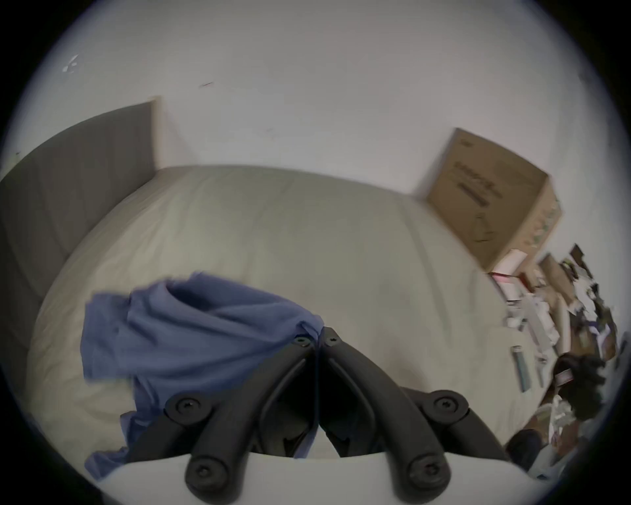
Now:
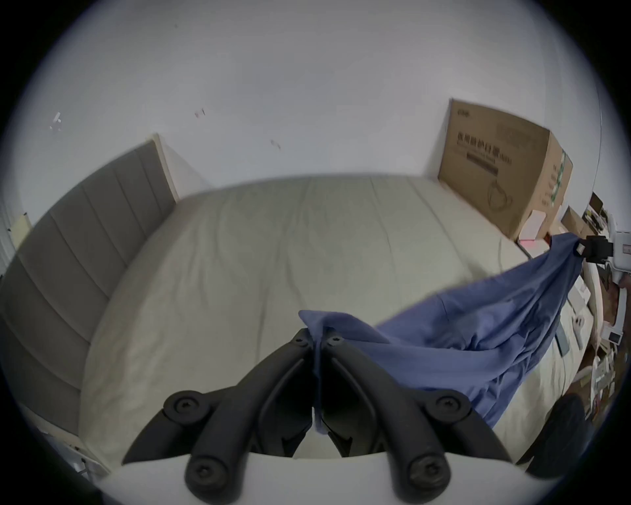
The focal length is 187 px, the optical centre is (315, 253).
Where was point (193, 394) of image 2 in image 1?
on the gripper
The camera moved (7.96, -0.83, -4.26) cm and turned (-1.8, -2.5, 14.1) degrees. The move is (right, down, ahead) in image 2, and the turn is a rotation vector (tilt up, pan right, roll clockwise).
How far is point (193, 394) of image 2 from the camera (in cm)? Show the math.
Same point in image 1: it moves with the camera, so can't triangulate
Depth ≈ 4.7 cm
